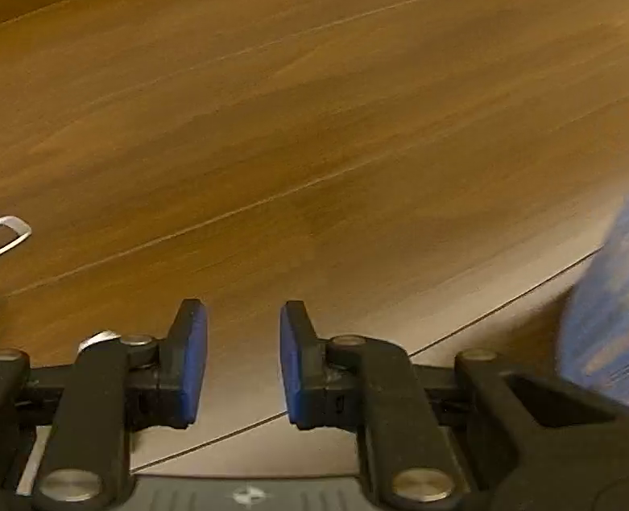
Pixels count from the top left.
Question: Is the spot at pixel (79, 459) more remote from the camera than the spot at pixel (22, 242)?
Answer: No

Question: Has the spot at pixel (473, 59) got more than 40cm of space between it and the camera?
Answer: Yes

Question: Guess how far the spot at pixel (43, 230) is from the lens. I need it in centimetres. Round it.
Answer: I'd estimate 40cm.

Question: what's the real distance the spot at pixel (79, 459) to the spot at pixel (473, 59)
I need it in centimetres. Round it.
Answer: I'd say 50cm.

